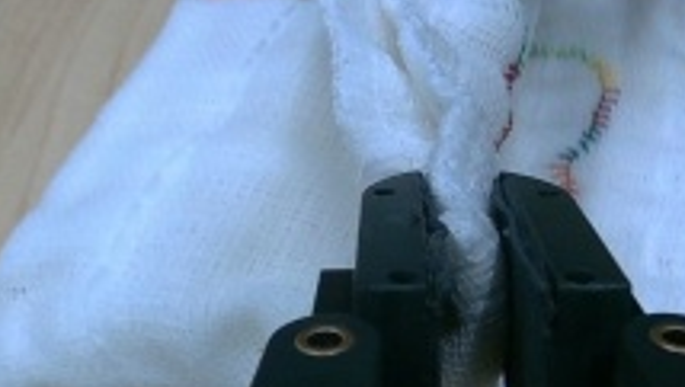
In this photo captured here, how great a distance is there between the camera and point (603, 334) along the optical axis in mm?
74

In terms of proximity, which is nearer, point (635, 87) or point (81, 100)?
point (635, 87)

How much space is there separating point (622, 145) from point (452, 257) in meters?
0.092

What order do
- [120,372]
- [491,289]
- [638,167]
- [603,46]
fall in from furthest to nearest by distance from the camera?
[603,46]
[638,167]
[120,372]
[491,289]

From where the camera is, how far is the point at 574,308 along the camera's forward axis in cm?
7.4

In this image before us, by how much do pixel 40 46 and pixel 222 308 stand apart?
0.498 ft

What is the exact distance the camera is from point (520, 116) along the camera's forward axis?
177 mm

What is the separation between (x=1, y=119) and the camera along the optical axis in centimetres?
21.0

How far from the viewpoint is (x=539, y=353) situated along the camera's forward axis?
0.079 meters

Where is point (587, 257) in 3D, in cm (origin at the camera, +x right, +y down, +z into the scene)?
(2.9, 0.8, 8.0)

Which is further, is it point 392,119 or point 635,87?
point 635,87

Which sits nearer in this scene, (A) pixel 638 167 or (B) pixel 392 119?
(B) pixel 392 119

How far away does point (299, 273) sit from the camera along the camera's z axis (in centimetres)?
10.6

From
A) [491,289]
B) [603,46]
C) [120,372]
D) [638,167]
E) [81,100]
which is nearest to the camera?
[491,289]

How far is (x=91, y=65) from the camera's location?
215 millimetres

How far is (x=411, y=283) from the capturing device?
7.7 centimetres

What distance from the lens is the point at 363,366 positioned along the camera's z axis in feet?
0.224

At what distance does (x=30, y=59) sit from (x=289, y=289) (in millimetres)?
154

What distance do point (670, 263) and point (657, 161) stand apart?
0.091 ft

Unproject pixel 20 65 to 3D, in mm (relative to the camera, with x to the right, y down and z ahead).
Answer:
(-95, -37, 221)

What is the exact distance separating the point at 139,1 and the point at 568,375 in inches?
7.58

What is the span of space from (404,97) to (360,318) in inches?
1.90

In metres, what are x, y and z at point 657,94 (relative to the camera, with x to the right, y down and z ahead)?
(0.081, -0.026, 0.173)
